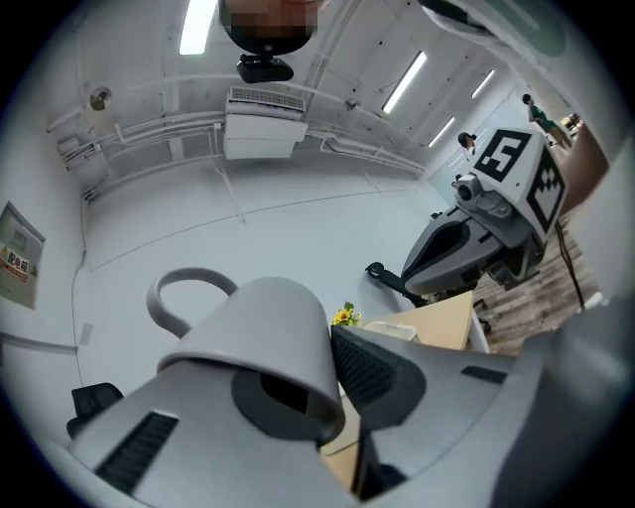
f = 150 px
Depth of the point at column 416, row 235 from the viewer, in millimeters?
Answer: 2393 mm
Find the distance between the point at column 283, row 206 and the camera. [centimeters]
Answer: 155.9 cm
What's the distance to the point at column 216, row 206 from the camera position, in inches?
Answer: 49.2 in
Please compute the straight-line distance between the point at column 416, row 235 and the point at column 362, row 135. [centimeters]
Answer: 219.3 cm
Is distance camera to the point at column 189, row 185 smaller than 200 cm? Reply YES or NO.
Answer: YES
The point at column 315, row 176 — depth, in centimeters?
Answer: 206.6 cm
